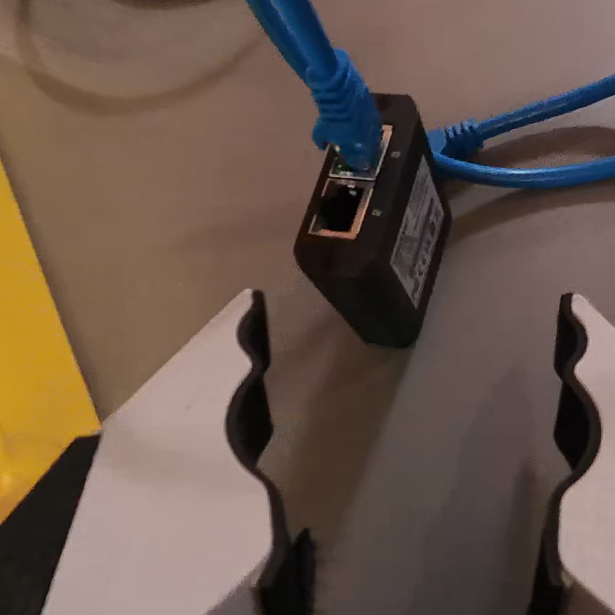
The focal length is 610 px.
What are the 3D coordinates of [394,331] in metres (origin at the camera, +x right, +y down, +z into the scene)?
(0.027, 0.008, 0.174)

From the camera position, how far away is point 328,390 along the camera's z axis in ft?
0.625

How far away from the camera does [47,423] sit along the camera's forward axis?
0.186m

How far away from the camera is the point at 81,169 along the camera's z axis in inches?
10.87

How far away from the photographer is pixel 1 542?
0.080m

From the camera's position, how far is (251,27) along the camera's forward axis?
0.887 feet

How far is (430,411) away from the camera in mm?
174

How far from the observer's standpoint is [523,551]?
0.148m

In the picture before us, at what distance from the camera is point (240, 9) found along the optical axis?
0.913ft

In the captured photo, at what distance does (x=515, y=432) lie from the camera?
161mm
